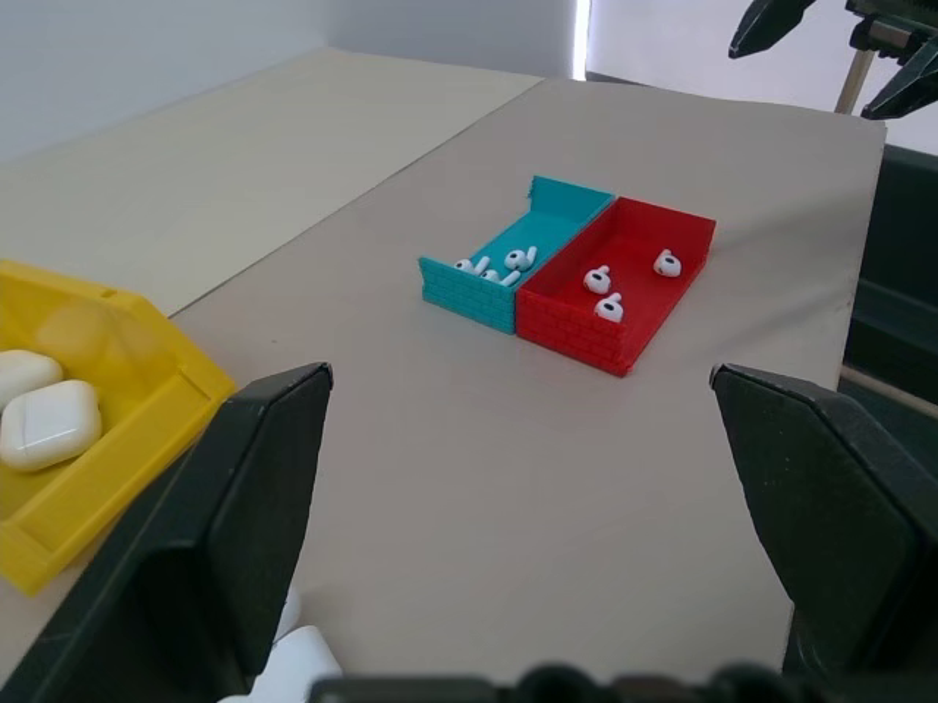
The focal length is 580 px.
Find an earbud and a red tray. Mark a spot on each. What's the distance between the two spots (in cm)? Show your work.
Earbud: pixel (597, 281), depth ~ 37.5 cm
Red tray: pixel (626, 237), depth ~ 42.3 cm
Difference in the image plane ~ 5.0 cm
Depth difference = 42.3 - 37.5 = 4.8 cm
Total distance = sqrt(difference in the image plane**2 + depth difference**2) = sqrt(5.0**2 + 4.8**2) = 6.9 cm
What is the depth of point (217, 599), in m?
0.06
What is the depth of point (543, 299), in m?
0.33
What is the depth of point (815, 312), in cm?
35.4
